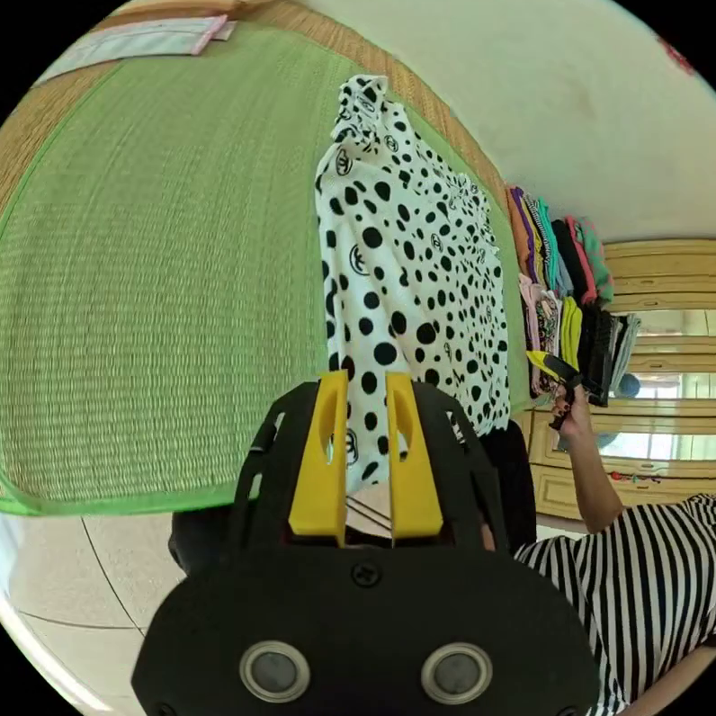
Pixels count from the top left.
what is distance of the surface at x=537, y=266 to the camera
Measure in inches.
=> approximately 32.9in
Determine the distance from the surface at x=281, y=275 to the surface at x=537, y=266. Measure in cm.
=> approximately 103.7cm
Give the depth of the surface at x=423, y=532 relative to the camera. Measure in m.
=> approximately 0.056m
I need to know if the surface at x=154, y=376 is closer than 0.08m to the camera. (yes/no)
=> no
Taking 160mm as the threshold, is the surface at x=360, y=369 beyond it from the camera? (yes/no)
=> yes
